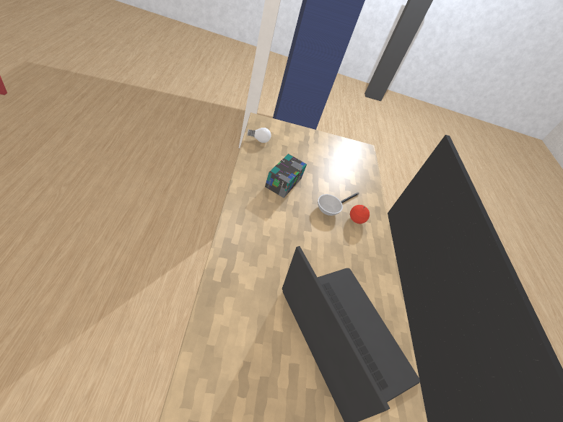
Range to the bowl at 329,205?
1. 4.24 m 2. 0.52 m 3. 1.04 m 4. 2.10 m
3. 1.04 m
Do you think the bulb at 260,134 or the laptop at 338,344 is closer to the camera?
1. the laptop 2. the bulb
1. the laptop
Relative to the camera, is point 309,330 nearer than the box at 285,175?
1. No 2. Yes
2. Yes
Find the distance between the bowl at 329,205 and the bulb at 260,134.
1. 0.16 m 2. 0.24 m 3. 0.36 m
3. 0.36 m
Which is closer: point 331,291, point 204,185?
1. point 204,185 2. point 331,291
2. point 331,291
